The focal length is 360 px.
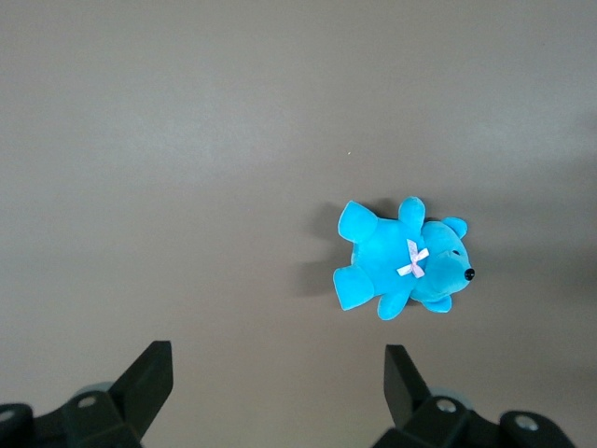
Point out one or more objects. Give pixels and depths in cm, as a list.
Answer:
- blue teddy (402,266): 50.6 cm
- brown worktop (187,140): 53.3 cm

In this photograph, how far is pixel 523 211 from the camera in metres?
0.525

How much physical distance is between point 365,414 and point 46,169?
2.106 ft

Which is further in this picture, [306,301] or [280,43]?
[306,301]

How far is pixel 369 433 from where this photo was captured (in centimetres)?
63.7

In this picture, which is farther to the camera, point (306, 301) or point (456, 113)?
point (306, 301)

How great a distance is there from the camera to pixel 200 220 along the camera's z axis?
55.5 centimetres

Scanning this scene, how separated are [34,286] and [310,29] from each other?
587mm

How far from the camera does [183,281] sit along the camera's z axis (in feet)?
1.884

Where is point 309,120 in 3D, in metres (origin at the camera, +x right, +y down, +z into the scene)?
(0.012, -0.155, 0.519)

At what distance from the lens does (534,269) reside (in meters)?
0.539

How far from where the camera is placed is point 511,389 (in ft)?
1.879

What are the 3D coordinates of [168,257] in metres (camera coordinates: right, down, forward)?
(-0.209, 0.044, 0.568)

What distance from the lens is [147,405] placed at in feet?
0.400

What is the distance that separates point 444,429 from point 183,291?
1.774ft

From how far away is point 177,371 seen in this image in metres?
0.641

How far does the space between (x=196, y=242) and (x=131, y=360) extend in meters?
0.269
